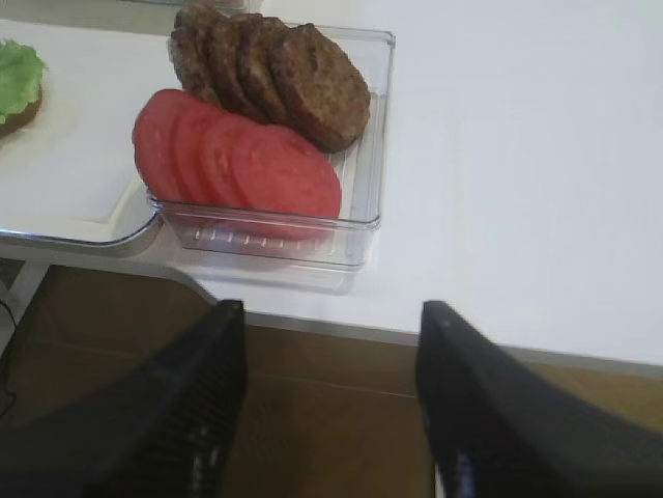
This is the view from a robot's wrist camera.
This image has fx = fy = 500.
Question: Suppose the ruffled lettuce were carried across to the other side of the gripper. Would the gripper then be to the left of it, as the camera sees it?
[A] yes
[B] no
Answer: [A] yes

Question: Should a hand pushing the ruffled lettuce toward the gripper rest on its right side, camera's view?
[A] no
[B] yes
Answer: [A] no

